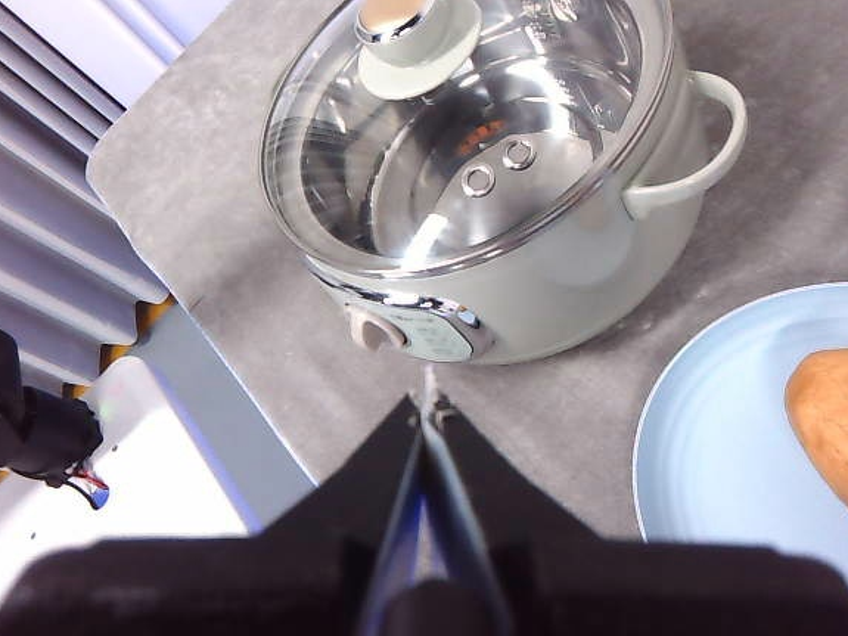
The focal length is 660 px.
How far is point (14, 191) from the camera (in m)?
1.353
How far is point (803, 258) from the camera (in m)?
0.375
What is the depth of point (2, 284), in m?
1.379
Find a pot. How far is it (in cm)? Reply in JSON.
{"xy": [488, 167], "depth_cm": 47.6}
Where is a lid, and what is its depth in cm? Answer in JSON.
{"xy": [478, 86], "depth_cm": 46.6}
